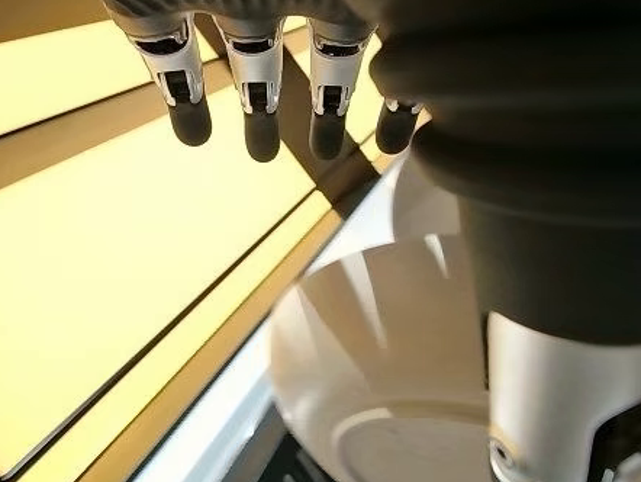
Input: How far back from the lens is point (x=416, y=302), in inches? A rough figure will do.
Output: 6 in
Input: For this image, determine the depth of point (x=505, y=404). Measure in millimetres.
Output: 90 mm
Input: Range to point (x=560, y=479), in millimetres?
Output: 94 mm
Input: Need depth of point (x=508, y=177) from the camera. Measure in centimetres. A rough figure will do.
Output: 6 cm
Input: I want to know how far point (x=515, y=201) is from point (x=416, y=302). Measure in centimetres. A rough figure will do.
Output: 9 cm
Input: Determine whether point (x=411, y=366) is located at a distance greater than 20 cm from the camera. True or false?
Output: false
